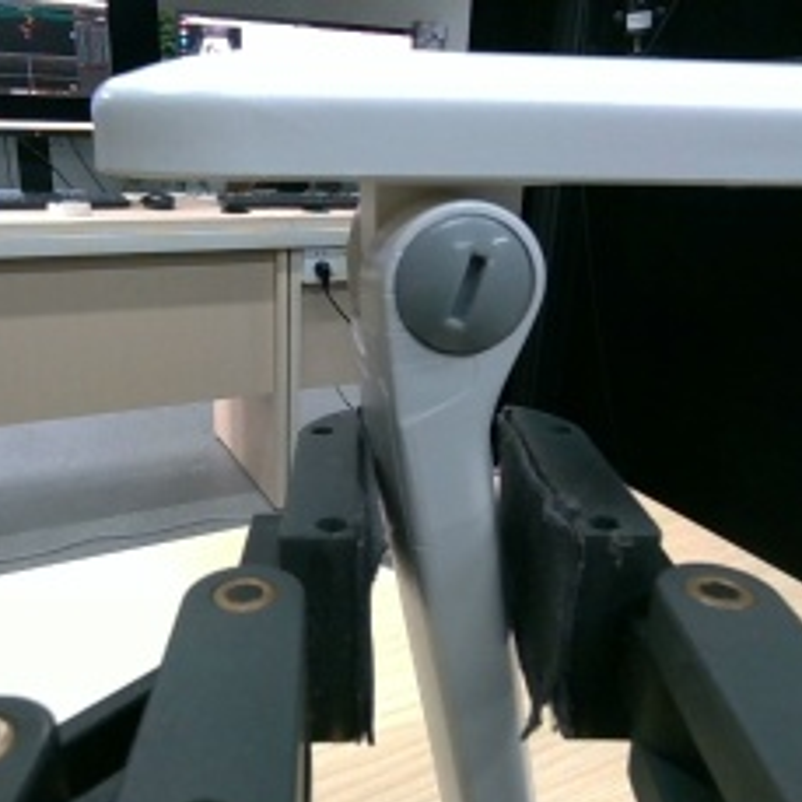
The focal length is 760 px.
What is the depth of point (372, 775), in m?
0.377
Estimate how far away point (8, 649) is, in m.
0.455
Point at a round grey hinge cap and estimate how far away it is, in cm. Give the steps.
Position in the image: (464, 271)
Edges: (397, 283), (534, 283)
Span in pixels = 534 - 397 = 137 px
Real span: about 1.4 cm
Distance = focal length * real span / span in pixels = 760 * 1.4 / 137 = 7.8 cm
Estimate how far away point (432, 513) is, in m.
0.087
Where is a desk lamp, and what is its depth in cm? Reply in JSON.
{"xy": [443, 127], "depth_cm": 6.6}
